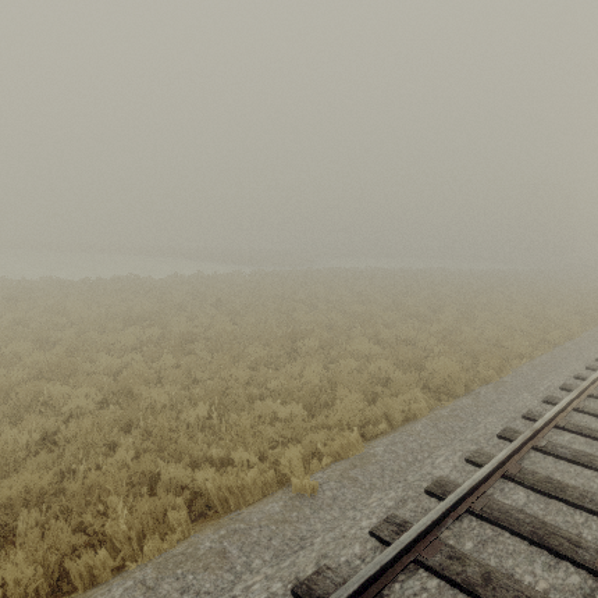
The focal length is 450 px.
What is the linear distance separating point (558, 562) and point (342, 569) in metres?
2.12

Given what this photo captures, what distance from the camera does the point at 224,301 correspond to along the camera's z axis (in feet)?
69.3

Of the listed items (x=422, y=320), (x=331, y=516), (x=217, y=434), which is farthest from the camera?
(x=422, y=320)

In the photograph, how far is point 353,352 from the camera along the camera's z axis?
42.5 ft

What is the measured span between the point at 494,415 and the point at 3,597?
7.26 m

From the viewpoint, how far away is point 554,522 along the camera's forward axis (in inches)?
200

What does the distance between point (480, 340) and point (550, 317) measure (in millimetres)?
6163

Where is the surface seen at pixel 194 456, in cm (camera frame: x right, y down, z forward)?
(-159, 241, 746)

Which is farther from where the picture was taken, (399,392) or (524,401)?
(399,392)

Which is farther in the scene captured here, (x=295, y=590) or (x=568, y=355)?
(x=568, y=355)

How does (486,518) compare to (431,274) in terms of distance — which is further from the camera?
(431,274)

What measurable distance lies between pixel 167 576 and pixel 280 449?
303 cm

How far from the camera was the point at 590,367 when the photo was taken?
10.7 metres

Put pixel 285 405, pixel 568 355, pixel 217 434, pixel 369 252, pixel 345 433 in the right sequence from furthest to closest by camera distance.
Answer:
pixel 369 252
pixel 568 355
pixel 285 405
pixel 217 434
pixel 345 433

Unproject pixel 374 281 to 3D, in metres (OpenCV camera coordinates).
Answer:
(5.51, -1.34, 31.51)

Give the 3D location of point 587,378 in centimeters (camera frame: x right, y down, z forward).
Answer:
(653, 178, 981)

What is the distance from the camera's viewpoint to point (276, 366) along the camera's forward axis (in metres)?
12.3

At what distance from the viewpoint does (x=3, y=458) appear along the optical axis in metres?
6.98

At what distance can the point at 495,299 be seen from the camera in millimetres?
24643

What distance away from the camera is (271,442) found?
8222mm

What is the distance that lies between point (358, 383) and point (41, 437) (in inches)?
238

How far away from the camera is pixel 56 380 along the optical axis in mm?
10516
